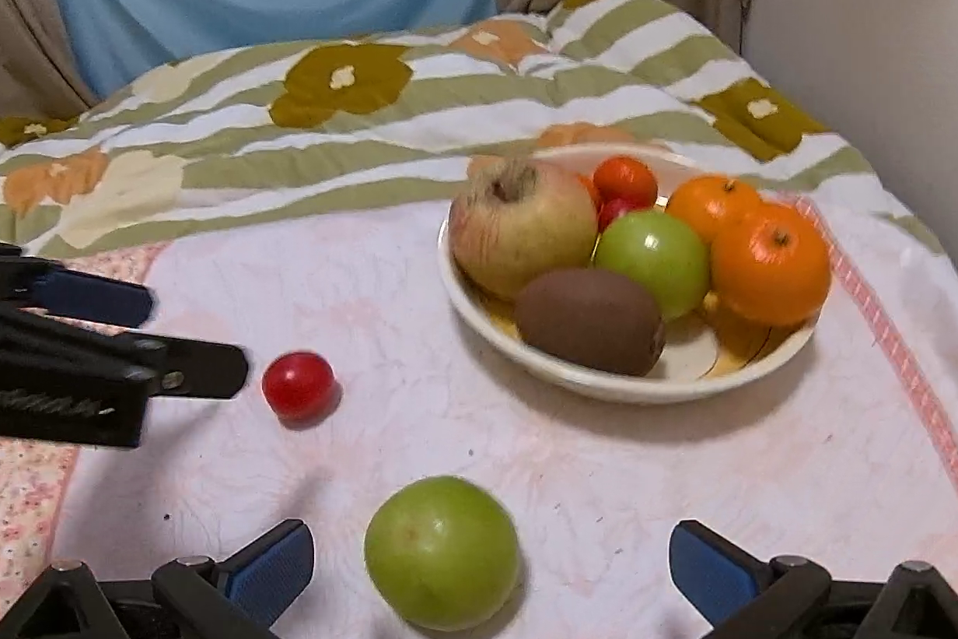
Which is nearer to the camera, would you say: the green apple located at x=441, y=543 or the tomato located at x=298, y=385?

The green apple

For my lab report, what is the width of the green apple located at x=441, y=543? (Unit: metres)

0.051 m

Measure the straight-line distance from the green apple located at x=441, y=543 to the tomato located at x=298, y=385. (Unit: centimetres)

11.5 cm

